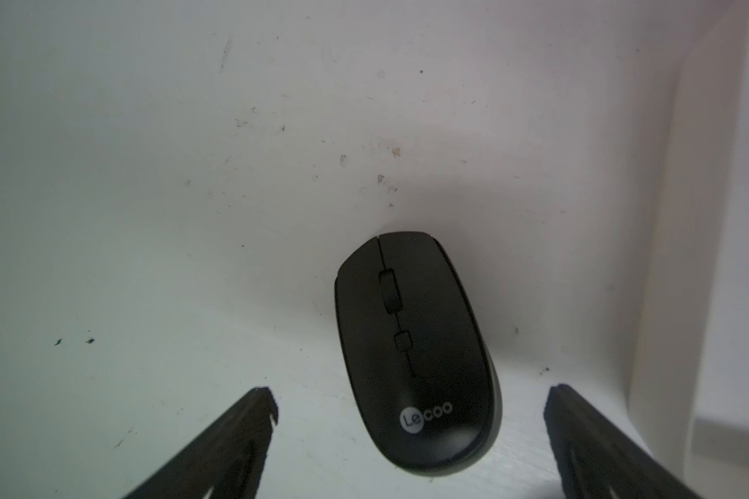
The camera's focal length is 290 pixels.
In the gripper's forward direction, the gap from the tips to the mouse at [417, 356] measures 2.2 cm.
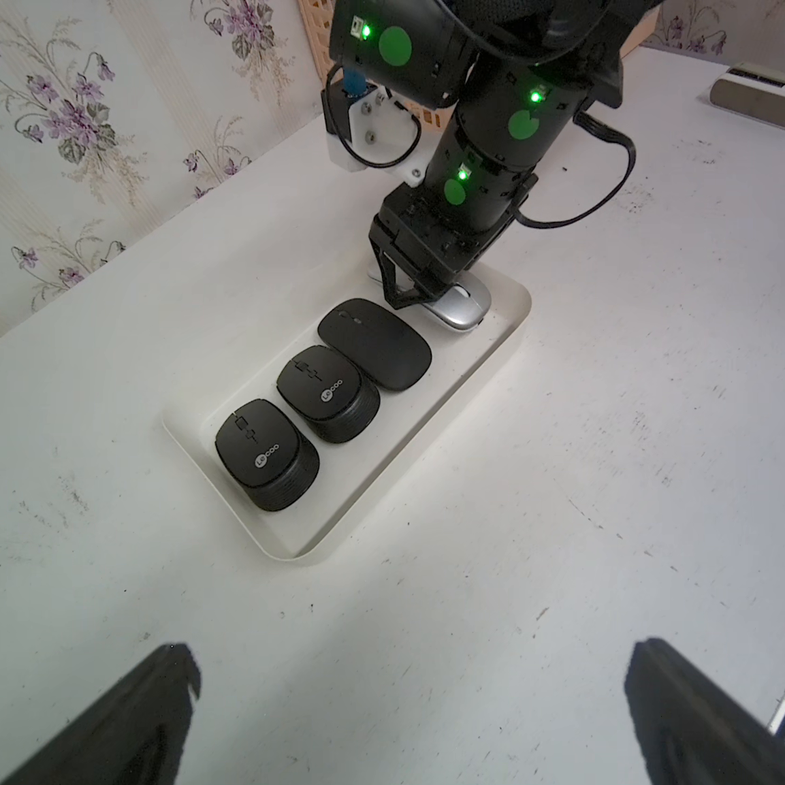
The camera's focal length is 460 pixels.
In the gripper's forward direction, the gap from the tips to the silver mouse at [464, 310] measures 29.3 cm.
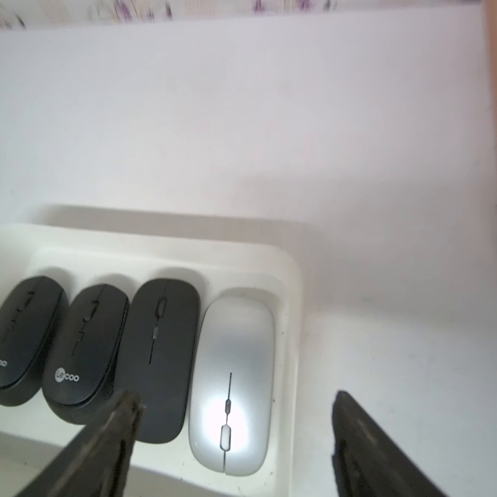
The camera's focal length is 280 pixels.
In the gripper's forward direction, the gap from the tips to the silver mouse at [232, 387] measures 7.3 cm.
